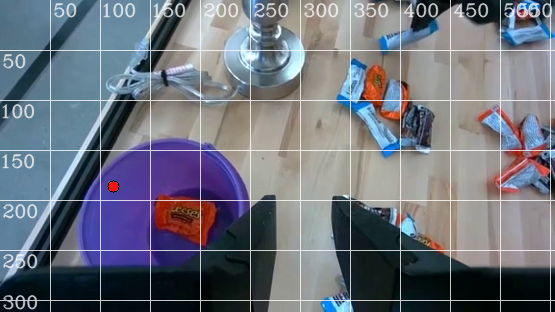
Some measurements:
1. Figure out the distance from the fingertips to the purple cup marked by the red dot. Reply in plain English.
Straight-line range from the fingertips to the purple cup marked by the red dot: 24.3 cm.
